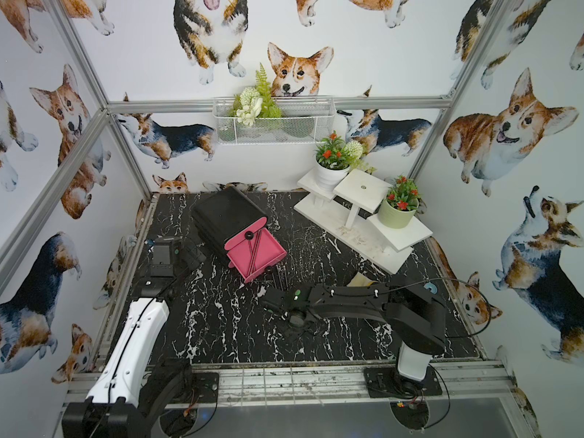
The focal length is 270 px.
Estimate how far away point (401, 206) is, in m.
0.828
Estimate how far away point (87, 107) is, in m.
0.863
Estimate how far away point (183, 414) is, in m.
0.731
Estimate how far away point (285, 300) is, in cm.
68.4
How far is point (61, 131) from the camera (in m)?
0.743
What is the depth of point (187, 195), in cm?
123.6
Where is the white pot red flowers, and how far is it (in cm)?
(334, 158), 92.1 cm
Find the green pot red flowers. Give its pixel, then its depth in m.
(398, 209), 0.833 m
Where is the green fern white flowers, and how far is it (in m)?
(250, 104), 0.811 m
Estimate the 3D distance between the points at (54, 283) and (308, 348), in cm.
72.0
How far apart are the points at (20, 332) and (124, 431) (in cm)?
42.9
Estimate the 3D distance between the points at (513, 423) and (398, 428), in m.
0.301
